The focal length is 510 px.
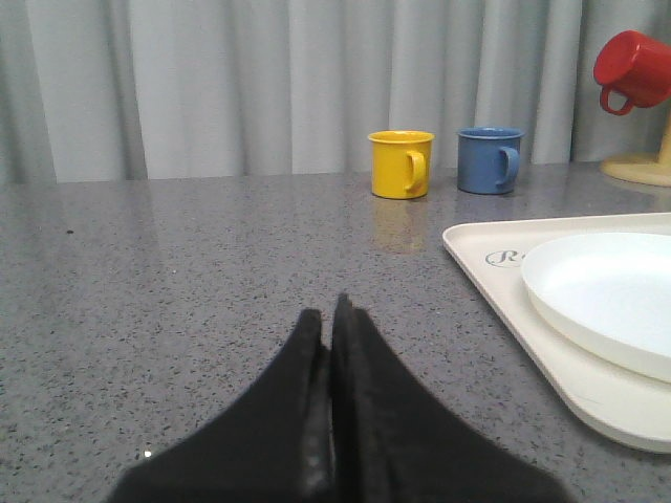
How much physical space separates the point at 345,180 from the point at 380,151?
0.112 meters

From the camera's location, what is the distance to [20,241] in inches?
19.46

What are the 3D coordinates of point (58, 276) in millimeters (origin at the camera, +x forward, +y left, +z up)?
(416, 223, -38)

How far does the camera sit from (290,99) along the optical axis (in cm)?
70.0

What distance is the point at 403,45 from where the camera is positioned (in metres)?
0.682

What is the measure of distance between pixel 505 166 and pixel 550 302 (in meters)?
0.276

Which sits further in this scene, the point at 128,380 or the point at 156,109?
the point at 156,109

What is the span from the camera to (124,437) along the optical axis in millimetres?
237

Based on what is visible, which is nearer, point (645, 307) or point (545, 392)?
point (545, 392)

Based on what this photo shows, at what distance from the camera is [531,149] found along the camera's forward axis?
0.759 m

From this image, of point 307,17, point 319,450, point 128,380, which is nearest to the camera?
point 319,450

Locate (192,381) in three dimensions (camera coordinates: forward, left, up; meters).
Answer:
(0.276, 0.077, -0.082)

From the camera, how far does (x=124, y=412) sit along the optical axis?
0.254 meters

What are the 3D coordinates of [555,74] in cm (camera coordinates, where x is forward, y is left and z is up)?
(71.0, -30.0, 21.0)

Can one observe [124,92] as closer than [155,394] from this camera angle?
No

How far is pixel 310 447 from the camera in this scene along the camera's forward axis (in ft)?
0.223

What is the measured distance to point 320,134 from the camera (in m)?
0.713

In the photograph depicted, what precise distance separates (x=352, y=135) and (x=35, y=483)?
0.589m

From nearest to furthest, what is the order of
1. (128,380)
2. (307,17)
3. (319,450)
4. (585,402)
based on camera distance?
(319,450), (585,402), (128,380), (307,17)

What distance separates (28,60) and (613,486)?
0.746 meters

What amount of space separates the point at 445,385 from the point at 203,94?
53.8cm

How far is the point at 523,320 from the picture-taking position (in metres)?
0.322

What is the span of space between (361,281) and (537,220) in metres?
0.186
